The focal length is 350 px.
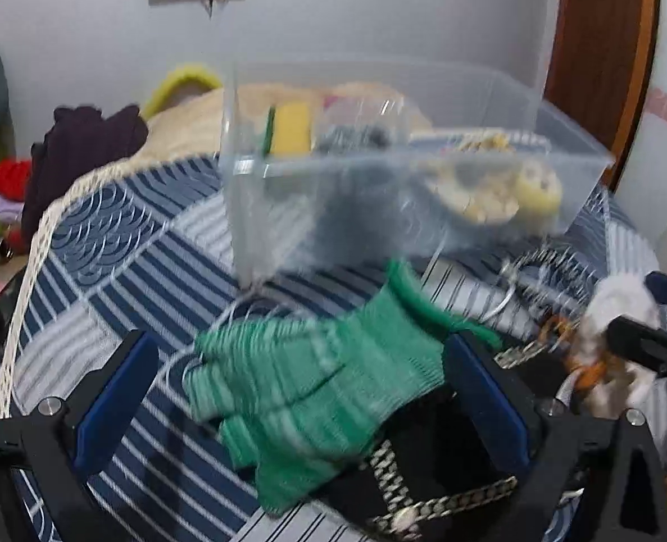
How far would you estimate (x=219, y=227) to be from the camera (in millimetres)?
204

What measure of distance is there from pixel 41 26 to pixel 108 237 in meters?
1.535

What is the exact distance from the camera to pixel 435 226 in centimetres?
18.2

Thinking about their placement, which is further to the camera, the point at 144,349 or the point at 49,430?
the point at 144,349

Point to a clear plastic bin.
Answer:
(403, 175)

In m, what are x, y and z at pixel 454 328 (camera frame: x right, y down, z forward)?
(0.045, 0.022, 0.123)

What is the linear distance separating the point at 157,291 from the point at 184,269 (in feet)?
0.066

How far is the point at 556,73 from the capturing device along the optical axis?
158.3 centimetres

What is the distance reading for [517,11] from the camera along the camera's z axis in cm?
138.8

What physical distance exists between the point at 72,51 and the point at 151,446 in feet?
5.253

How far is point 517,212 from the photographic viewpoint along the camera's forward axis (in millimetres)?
190

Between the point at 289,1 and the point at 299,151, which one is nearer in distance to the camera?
the point at 299,151

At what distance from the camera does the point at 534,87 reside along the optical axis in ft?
5.930

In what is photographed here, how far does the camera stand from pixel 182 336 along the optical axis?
0.155m

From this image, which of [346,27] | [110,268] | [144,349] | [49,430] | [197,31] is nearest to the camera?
[49,430]

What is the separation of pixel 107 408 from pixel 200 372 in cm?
6.3

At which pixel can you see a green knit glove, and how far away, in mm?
[317,388], 115 mm

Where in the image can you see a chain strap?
(451, 504)

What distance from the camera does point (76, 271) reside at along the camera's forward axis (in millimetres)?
168

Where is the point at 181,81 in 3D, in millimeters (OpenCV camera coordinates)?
(-635, -795, 1195)
